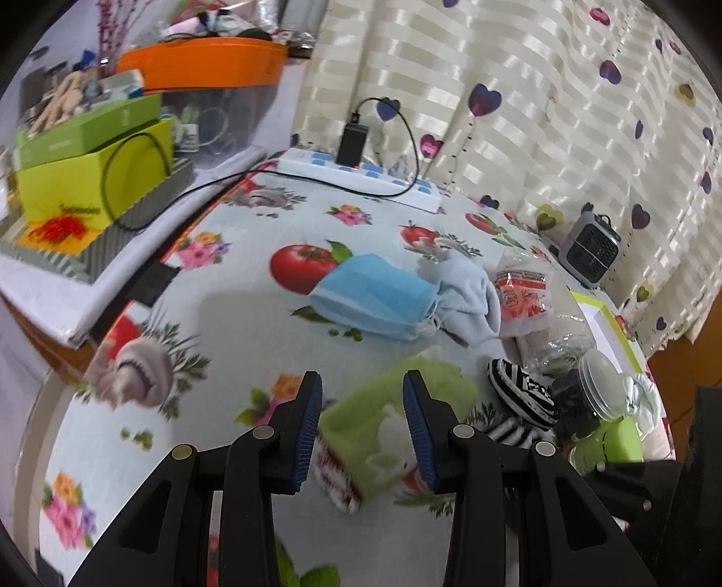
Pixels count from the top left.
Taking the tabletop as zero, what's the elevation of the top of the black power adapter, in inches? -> 3.6 in.
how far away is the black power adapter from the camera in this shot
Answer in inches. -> 14.0 in.
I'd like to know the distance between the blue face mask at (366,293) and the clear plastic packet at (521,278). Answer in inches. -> 5.5 in.
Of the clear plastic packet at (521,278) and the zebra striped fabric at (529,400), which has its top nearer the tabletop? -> The zebra striped fabric.
